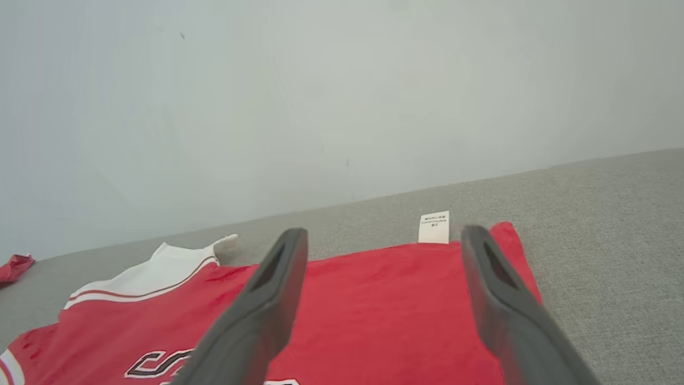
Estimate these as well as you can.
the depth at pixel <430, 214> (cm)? Roughly 36.9 centimeters from the viewpoint.
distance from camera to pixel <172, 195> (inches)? Roughly 29.0 inches from the viewpoint.
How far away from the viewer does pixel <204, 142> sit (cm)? 68.3 centimeters, roughly.
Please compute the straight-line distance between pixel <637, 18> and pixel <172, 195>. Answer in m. About 0.773 meters, straight-line.
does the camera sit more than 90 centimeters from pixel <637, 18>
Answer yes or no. no
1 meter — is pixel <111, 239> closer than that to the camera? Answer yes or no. yes
